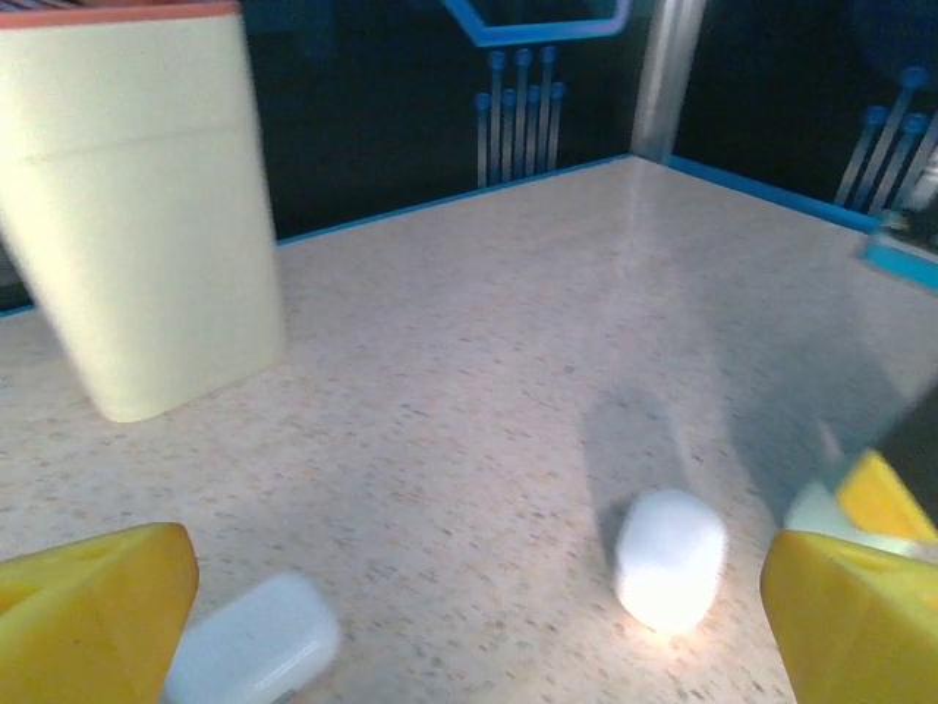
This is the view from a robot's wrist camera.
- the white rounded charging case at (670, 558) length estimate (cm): 6.0
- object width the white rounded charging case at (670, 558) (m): 0.042
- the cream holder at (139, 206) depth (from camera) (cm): 26.8
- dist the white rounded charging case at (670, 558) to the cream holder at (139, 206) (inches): 11.2
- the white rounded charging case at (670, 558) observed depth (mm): 228
